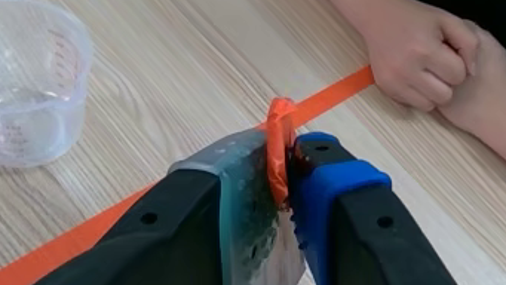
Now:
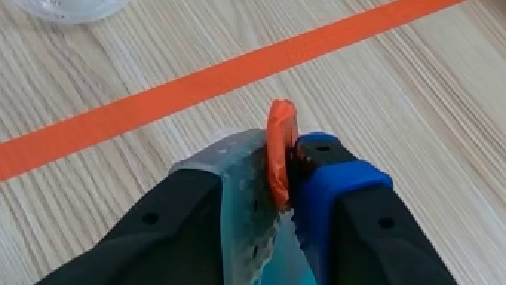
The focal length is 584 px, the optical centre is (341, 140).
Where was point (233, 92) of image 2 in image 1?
hidden
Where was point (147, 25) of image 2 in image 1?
[92, 157]
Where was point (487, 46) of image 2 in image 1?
[368, 136]
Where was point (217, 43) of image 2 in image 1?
[151, 165]
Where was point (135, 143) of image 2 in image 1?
hidden
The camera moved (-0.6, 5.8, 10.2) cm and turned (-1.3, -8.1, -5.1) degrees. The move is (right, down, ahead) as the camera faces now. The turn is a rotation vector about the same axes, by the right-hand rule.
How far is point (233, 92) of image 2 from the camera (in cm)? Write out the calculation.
In image 1: hidden, so can't triangulate
Depth by eye ≈ 34.2 cm
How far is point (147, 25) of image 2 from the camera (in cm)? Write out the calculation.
In image 1: (92, 157)
Lens distortion: small
Without the rotation = (92, 157) rotated by (1.3, 8.1, 5.1) degrees = (185, 126)
Disparity in y = 126 - 25 = 101 px
Pixels from centre = 126 - 140 = -14 px
Depth = (focal length * move down - pixels from centre * move ahead) / disparity = (584 * 5.8 - (-14) * 10.2) / 101 = (3387.2 - (-142.8)) / 101 = 3530 / 101 = 35.0 cm
